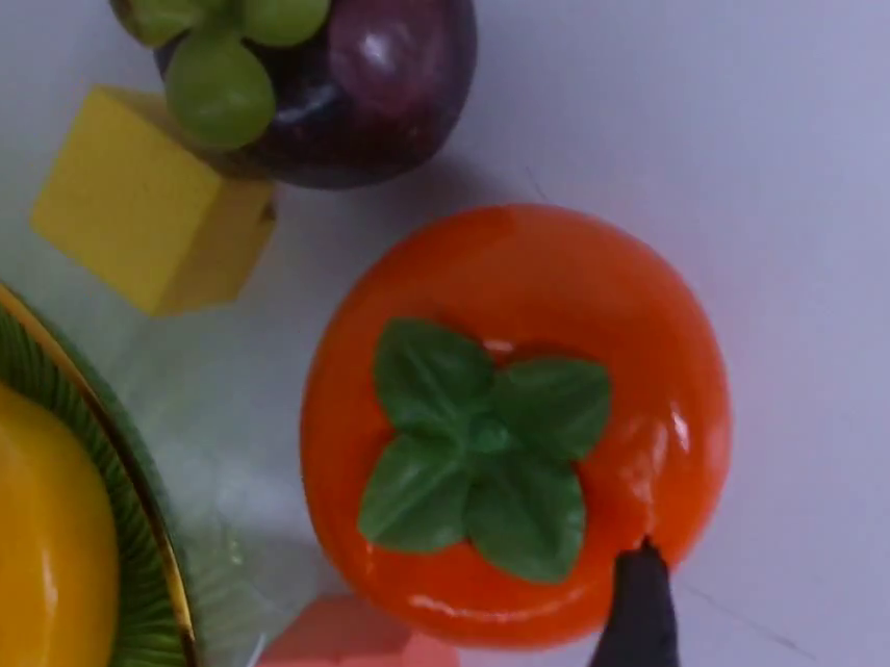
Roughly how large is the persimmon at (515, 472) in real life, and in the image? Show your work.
Real size ≈ 8.4 cm
Endpoints: (515, 206), (515, 647)
Size in the image = 647 − 206 = 441 px
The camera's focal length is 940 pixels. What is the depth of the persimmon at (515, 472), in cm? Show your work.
Distance from the camera = focal length × real size / size in the image = 940 × 8.4 / 441 = 17.9 cm
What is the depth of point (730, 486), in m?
0.22
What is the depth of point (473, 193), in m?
0.22
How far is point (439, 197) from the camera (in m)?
0.23
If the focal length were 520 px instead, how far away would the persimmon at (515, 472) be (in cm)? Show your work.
Distance from the camera = focal length × real size / size in the image = 520 × 8.4 / 441 = 9.9 cm
